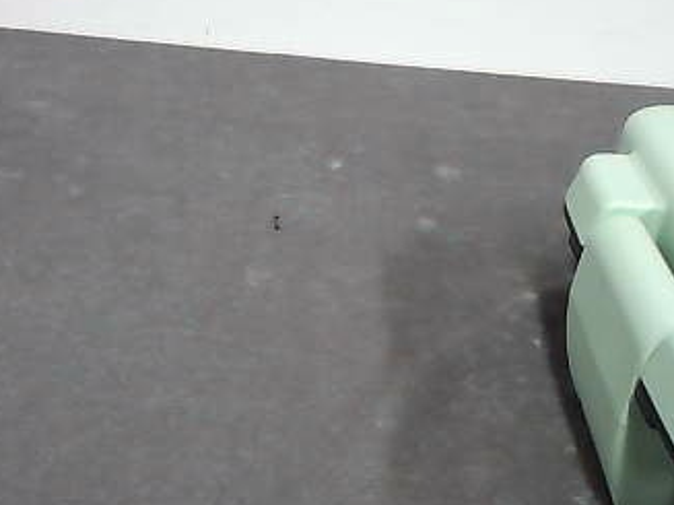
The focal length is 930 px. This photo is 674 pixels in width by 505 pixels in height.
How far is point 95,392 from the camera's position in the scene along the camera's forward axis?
1.084ft

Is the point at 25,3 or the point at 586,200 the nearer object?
the point at 586,200

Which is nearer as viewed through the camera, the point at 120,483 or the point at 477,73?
the point at 120,483

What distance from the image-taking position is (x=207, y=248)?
0.43m

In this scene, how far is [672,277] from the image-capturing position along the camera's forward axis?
29.3 centimetres

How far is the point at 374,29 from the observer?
698 mm

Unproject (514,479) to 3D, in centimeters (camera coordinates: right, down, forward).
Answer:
(5.9, 7.5, 30.5)

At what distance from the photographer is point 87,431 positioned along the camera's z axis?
12.23 inches

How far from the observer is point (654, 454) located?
27.3cm

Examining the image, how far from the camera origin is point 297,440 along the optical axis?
0.32m

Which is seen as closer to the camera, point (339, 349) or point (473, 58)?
point (339, 349)

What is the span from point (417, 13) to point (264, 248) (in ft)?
1.06

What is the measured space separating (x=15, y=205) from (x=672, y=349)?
32.2 centimetres

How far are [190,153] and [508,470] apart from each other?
0.29 meters

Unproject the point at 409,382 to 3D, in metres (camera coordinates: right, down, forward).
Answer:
(0.027, 0.049, 0.350)

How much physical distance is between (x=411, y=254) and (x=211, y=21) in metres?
0.32

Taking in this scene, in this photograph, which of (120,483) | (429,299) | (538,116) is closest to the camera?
(120,483)

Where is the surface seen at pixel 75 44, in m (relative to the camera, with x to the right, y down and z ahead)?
(-0.185, -0.147, 0.688)

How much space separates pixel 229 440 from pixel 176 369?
4.5 cm

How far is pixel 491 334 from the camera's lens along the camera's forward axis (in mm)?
384

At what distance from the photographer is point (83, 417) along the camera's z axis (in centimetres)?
31.7

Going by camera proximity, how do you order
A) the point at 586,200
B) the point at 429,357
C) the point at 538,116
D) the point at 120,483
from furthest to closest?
1. the point at 538,116
2. the point at 429,357
3. the point at 586,200
4. the point at 120,483

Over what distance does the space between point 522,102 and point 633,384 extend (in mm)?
412
